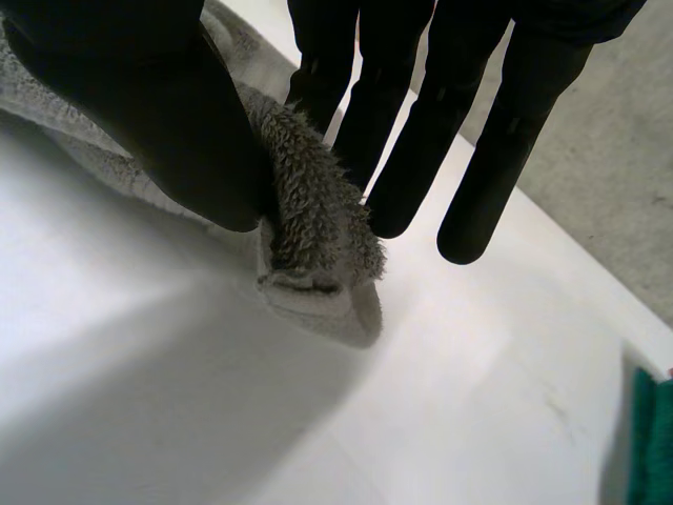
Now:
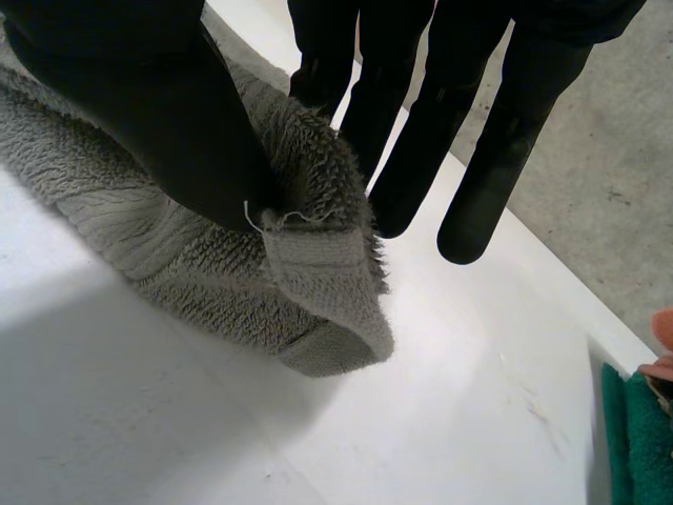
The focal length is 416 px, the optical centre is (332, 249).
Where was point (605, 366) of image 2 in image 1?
[638, 370]
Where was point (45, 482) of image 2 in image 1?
[147, 413]
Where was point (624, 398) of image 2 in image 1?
[653, 399]
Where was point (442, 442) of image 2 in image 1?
[455, 420]
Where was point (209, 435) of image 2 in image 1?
[258, 394]
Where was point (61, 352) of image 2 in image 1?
[153, 328]
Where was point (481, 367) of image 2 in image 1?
[499, 361]
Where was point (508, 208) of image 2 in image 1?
[547, 214]
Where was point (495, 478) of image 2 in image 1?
[505, 456]
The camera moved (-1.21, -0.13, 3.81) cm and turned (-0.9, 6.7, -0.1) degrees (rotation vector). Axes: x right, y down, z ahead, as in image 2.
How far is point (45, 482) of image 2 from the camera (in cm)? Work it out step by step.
Same point in image 1: (147, 413)
Lens distortion: small
Without the rotation = (147, 413) rotated by (0.9, -6.7, 0.1) degrees = (86, 415)
Shift in y = 415 - 482 = -67 px
Pixels from centre = 415 - 249 = 166 px
Depth = (focal length * move down - pixels from centre * move ahead) / shift = (416 * (-0.13) - 166 * 3.81) / (-67) = (-54.08 - 632.46) / (-67) = -686.54 / (-67) = 10.2 cm
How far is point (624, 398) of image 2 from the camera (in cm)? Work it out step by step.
Same point in image 1: (653, 399)
Lens distortion: small
Without the rotation = (653, 399) rotated by (0.9, -6.7, 0.1) degrees = (580, 381)
Shift in x = 580 - 624 = -44 px
Pixels from centre = 580 - 332 = 248 px
Depth = (focal length * move right - pixels from centre * move ahead) / shift = (416 * (-1.21) - 248 * 3.81) / (-44) = (-503.36 - 944.88) / (-44) = -1448.24 / (-44) = 32.9 cm
